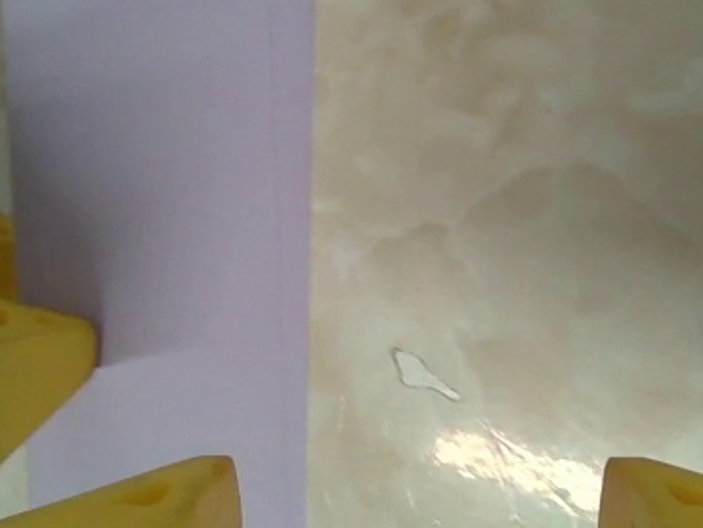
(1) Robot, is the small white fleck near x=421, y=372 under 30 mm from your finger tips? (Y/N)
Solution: N
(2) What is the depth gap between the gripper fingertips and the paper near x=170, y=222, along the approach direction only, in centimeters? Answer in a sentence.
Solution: To be level with the paper near x=170, y=222, the gripper must still advance 10.7 cm.
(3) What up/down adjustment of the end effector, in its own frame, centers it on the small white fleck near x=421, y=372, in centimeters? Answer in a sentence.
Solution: The up/down offset of the small white fleck near x=421, y=372 from the tool axis, in gripper coordinates, is 2.2 cm down.
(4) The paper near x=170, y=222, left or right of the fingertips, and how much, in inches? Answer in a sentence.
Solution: The side offset from the fingertips to the paper near x=170, y=222 works out to 2.5 in left.
